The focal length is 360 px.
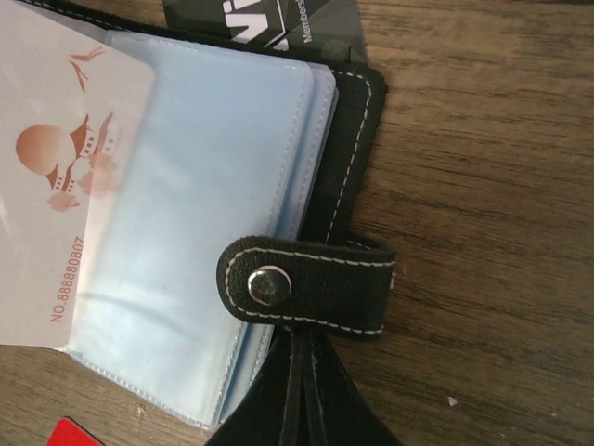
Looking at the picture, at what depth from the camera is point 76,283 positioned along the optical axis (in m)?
0.10

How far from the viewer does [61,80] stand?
0.278ft

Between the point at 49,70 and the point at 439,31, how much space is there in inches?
3.72

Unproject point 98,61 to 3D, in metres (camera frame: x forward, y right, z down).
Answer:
(0.089, -0.048, -0.040)

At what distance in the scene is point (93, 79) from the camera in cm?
8.9

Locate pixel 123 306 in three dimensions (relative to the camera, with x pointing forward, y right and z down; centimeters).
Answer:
(9.9, -4.7, 2.3)

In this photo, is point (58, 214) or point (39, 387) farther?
point (39, 387)

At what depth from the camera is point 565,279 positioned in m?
0.09

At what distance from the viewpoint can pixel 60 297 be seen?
4.00 inches

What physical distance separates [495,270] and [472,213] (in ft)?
0.05

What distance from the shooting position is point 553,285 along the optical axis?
87 mm

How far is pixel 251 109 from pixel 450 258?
6.2cm

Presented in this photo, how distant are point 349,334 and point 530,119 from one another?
68 mm

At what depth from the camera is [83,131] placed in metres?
0.09

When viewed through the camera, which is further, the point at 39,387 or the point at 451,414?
the point at 39,387

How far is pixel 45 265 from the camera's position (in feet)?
0.32

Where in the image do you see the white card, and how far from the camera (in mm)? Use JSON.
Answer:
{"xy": [66, 186], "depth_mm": 94}
